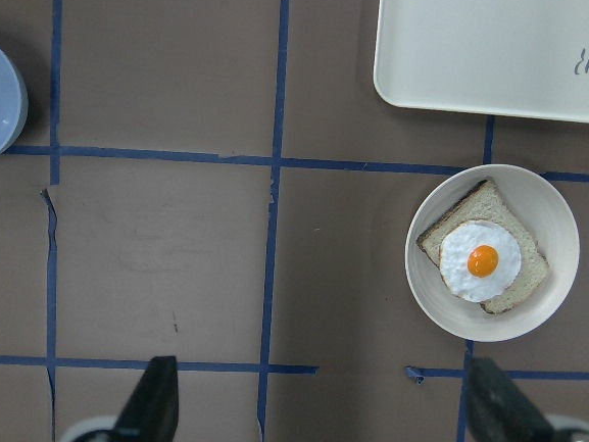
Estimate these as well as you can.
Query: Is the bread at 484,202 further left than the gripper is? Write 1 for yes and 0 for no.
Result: 0
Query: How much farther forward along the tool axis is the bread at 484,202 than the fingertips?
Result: About 36.7 cm
